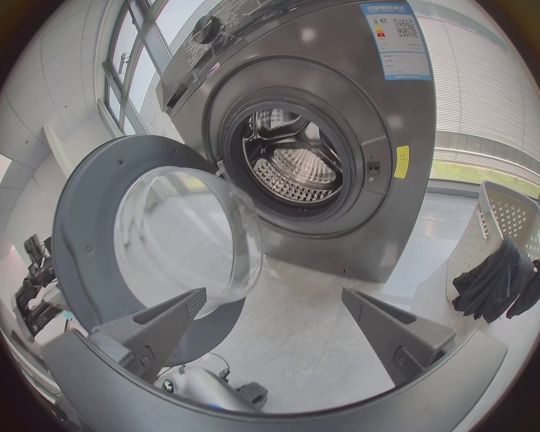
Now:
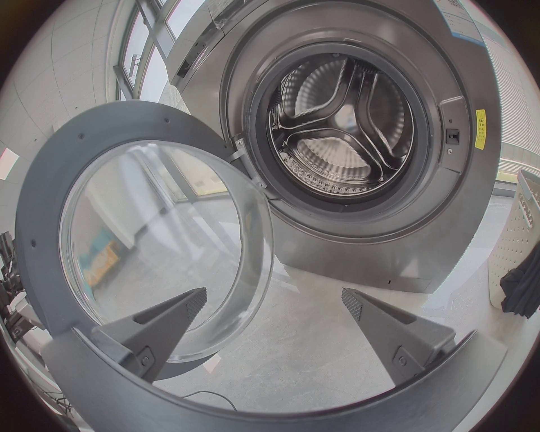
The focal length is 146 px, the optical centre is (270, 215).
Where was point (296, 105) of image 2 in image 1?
[271, 119]
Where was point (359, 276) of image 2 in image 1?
[321, 265]
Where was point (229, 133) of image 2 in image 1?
[212, 155]
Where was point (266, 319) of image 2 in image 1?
[248, 299]
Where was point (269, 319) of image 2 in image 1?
[250, 299]
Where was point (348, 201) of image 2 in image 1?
[306, 206]
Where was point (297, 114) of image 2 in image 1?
[272, 127]
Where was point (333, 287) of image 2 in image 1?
[301, 274]
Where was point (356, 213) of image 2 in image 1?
[307, 218]
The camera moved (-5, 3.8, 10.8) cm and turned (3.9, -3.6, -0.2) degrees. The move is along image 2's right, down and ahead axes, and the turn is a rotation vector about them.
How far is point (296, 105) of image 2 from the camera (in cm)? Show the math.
Same point in image 1: (271, 119)
Lens distortion: too large to triangulate
Depth by eye ~ 44.1 cm
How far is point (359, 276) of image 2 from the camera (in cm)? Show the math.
Same point in image 1: (321, 265)
Lens distortion: too large to triangulate
Depth by eye ~ 39.2 cm
